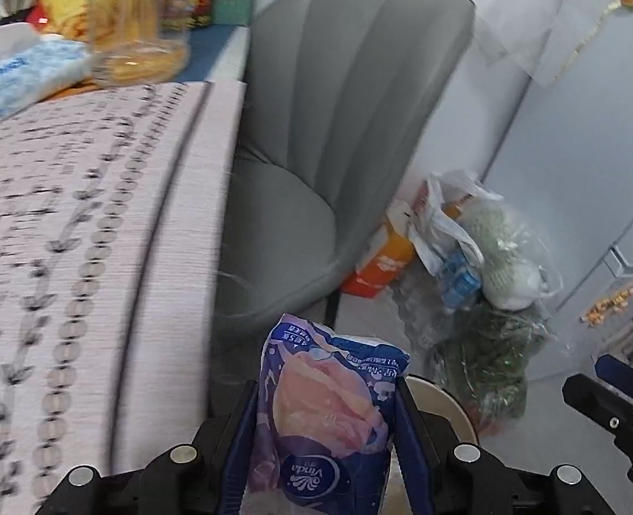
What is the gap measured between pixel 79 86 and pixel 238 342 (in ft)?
1.381

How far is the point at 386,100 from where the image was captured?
479 mm

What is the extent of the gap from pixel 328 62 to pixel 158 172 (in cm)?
51.4

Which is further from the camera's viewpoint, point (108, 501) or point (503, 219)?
point (503, 219)

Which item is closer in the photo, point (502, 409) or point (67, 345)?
point (67, 345)

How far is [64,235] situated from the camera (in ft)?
0.544

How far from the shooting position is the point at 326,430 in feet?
0.314

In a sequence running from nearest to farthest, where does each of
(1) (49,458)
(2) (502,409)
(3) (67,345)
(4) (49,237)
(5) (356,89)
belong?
1. (1) (49,458)
2. (3) (67,345)
3. (4) (49,237)
4. (5) (356,89)
5. (2) (502,409)

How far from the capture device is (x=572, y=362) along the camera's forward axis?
3.090ft

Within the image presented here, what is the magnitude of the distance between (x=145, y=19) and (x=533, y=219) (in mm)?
934

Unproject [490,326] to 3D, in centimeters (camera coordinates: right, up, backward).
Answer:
(40.8, -15.3, -75.1)

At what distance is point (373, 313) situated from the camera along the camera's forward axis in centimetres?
107.5

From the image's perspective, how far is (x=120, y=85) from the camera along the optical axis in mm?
317

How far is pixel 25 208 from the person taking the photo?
17.6 cm

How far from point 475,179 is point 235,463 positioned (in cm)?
94.2

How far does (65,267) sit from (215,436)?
0.133 meters

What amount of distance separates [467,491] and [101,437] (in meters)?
0.124

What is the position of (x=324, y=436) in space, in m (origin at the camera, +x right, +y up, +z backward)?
(0.002, -0.052, -0.095)

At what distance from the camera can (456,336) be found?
33.61 inches

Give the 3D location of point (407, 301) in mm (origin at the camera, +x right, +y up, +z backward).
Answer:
(274, -130, -1043)

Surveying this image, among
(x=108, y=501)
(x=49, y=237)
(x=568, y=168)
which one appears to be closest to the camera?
(x=108, y=501)

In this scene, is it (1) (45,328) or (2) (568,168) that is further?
(2) (568,168)

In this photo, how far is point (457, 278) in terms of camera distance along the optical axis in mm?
804
